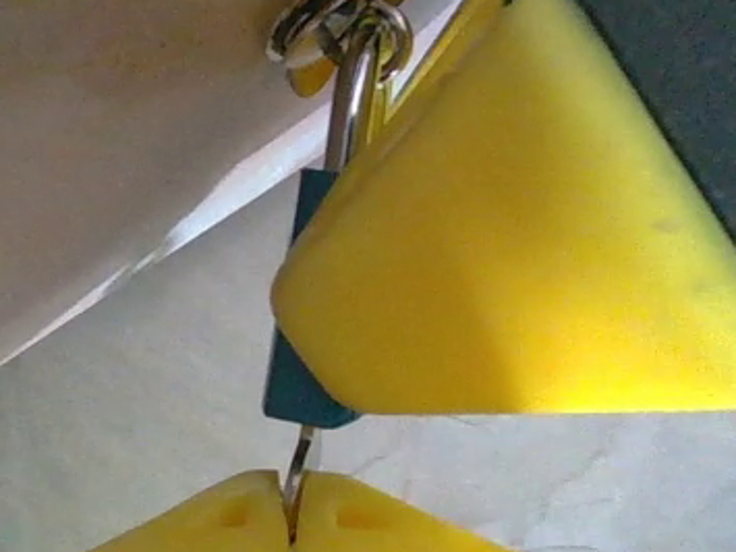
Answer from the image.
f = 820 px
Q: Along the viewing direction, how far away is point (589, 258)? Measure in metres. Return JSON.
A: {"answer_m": 0.062}
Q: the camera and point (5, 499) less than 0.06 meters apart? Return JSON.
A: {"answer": false}
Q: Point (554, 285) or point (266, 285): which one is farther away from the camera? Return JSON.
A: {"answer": "point (266, 285)"}
